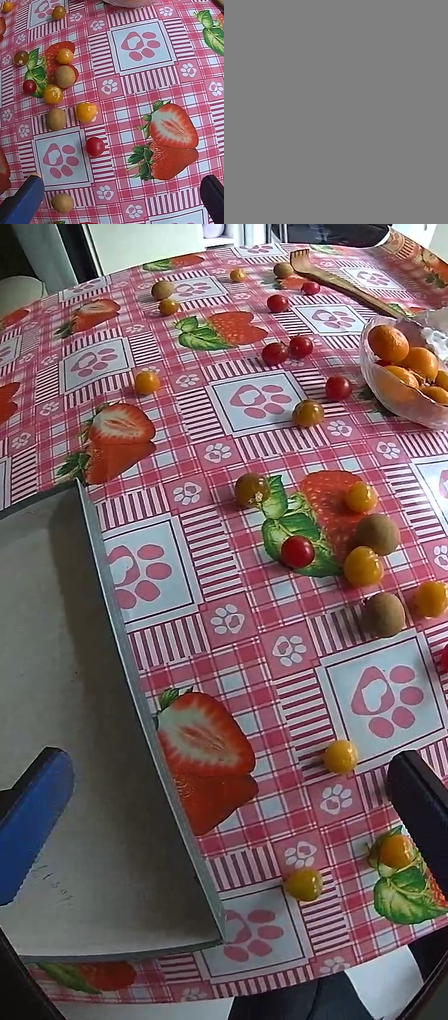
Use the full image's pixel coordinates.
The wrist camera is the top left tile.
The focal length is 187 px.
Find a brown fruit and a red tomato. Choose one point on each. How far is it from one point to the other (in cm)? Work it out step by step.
Brown fruit: pixel (62, 202), depth ≈ 19.3 cm
Red tomato: pixel (95, 146), depth ≈ 19.9 cm
Gap across the image ≈ 7.7 cm
Depth gap = 19.9 − 19.3 = 0.6 cm
Total distance = √(gap across the image² + depth gap²) = √(7.7² + 0.6²) = 7.7 cm
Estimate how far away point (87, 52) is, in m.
0.229
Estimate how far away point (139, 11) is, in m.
0.227
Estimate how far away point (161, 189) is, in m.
0.201
